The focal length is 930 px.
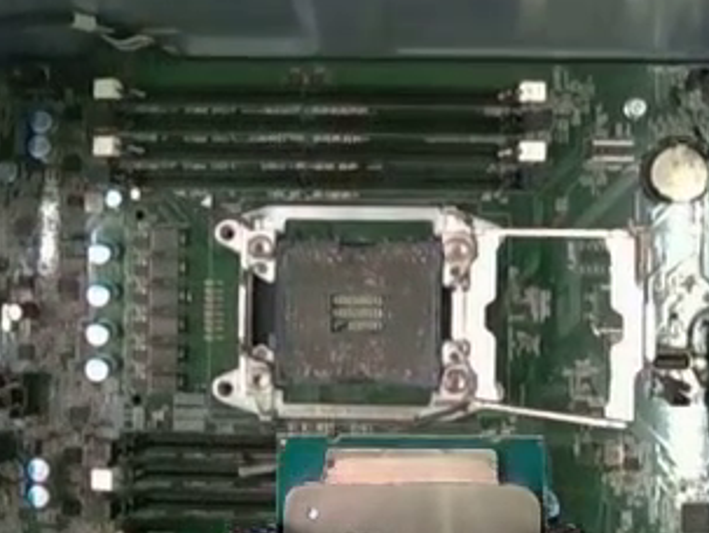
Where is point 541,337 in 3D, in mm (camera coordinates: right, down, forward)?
(67, 25, 335)

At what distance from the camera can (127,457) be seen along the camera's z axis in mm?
334

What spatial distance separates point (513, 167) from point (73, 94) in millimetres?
161

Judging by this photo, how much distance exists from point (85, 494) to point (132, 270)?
82mm

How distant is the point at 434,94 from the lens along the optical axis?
330mm

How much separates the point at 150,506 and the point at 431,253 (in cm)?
13.4

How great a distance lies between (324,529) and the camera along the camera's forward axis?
0.512 ft

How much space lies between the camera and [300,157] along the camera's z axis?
1.092 feet

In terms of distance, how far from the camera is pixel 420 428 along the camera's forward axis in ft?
1.10

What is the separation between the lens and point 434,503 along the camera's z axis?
156 mm

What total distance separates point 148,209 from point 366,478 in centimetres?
20.2

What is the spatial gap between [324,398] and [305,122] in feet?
0.33

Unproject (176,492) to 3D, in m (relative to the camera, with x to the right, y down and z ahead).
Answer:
(-0.063, 0.080, 0.337)

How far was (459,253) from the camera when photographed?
1.075 feet

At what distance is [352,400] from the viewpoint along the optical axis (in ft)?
1.10

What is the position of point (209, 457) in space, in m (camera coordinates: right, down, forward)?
(-0.052, 0.067, 0.337)

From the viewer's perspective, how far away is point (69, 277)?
1.106 feet

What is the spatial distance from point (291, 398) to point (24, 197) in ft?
0.40
